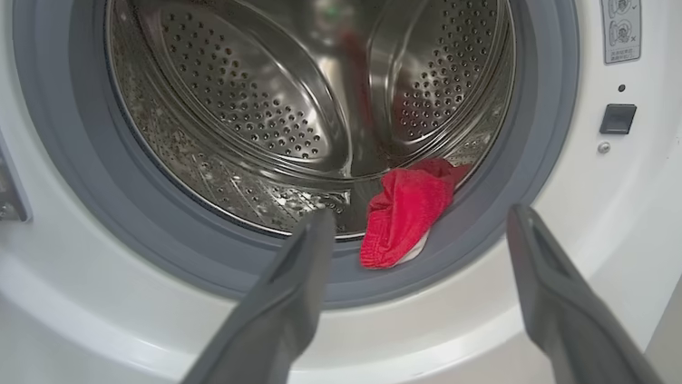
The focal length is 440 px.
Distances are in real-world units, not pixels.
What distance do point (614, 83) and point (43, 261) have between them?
0.42 metres

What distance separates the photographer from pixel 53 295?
356mm

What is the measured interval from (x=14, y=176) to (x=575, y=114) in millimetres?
370

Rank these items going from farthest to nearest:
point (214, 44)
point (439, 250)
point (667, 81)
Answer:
point (214, 44) > point (439, 250) > point (667, 81)

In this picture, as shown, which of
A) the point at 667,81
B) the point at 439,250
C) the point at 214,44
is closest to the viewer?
the point at 667,81

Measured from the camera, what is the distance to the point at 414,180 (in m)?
0.39

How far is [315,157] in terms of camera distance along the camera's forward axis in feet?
2.36

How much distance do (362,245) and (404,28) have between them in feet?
1.17

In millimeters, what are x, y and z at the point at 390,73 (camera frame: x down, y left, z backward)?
(-171, -72, -636)

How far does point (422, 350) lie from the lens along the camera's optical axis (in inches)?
15.58

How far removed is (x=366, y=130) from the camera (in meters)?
0.69

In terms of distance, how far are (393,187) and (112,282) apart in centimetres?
22.8

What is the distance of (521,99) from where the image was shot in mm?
304

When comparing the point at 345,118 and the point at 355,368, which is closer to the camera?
the point at 355,368

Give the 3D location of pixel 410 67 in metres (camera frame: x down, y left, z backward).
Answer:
(-0.180, -0.101, -0.634)

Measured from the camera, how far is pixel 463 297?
36.9cm

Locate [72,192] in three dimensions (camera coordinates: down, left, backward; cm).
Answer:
(0.1, 17.4, -31.9)

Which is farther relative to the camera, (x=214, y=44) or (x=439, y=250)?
(x=214, y=44)

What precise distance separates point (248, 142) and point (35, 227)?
1.323ft

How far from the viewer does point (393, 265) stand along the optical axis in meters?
0.37

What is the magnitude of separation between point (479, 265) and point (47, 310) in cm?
32.3

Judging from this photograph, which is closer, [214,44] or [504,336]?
[504,336]

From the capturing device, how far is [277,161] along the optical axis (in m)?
0.73
